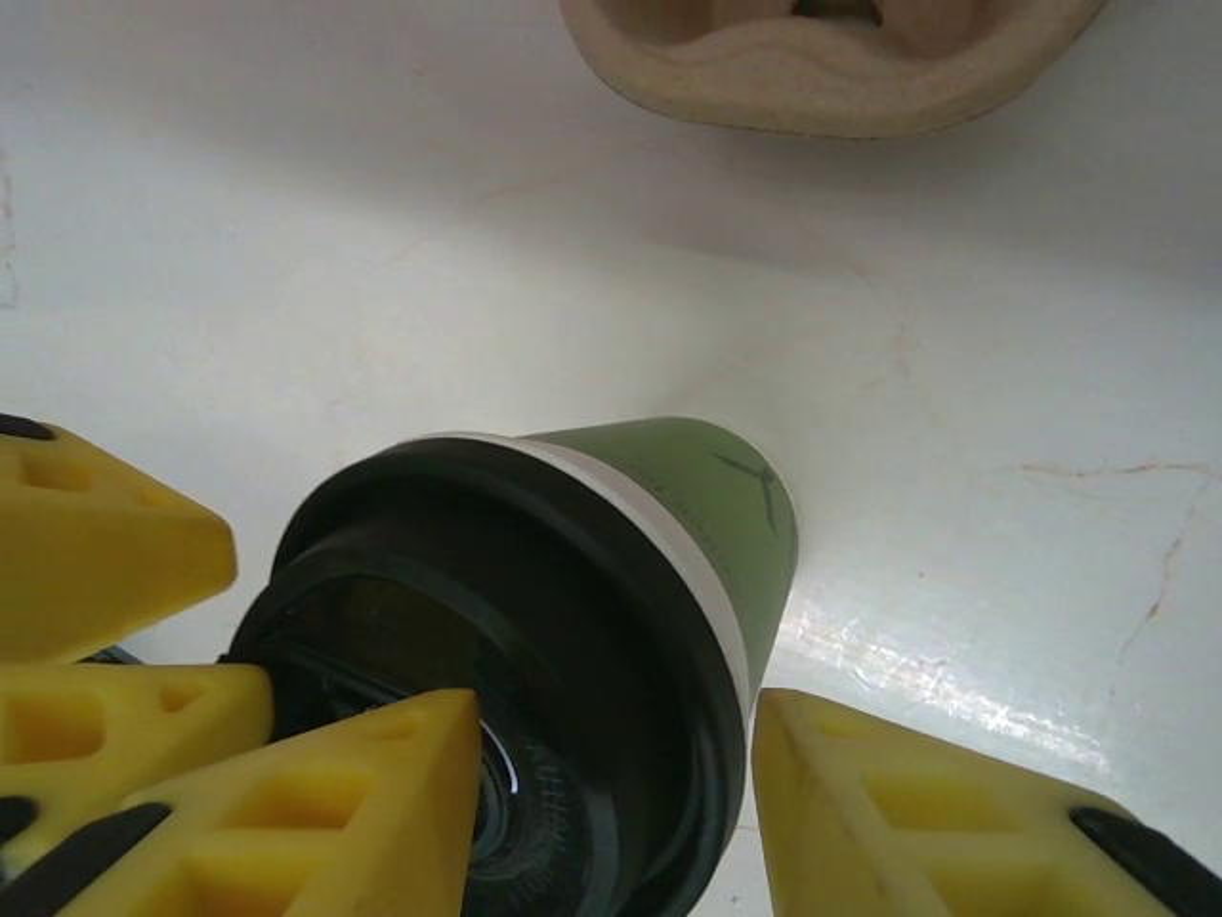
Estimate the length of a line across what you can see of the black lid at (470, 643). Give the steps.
Physical span ≈ 8.6 cm
Edge pixels: (315, 494), (711, 874)
Span in the image = sqrt((711 - 315)^2 + (874 - 494)^2) = 549 px
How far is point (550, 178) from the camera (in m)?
0.220
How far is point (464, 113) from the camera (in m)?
0.229
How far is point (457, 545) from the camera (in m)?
0.102
